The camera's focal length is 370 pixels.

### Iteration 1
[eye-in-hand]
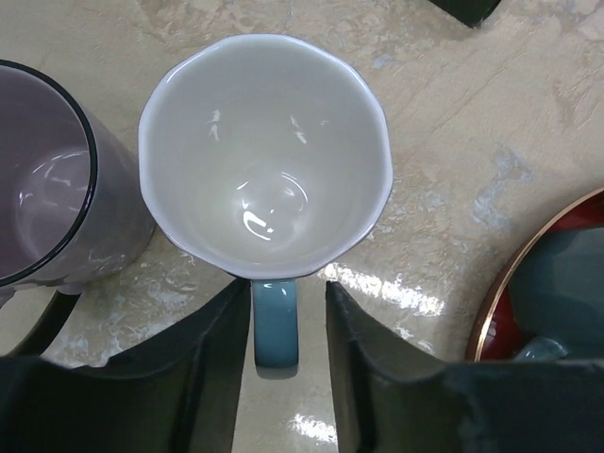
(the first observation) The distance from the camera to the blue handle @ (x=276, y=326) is 12.1 centimetres.

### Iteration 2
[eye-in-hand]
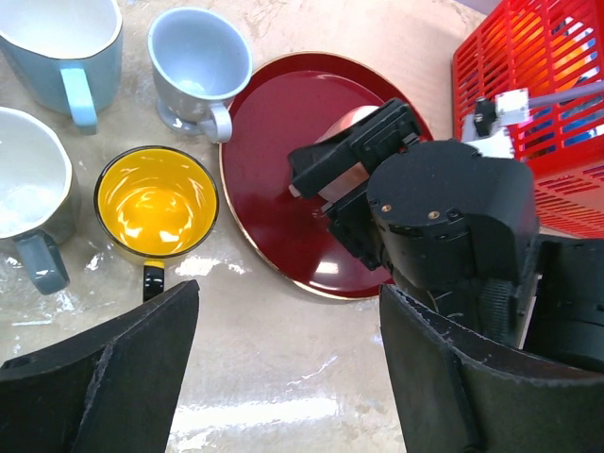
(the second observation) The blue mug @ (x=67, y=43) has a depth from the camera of 26.4 centimetres.
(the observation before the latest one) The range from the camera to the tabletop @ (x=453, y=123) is 24.6 centimetres.
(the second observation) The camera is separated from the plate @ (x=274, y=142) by 42.2 centimetres.
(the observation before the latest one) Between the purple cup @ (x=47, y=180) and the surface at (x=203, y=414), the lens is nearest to the surface at (x=203, y=414).
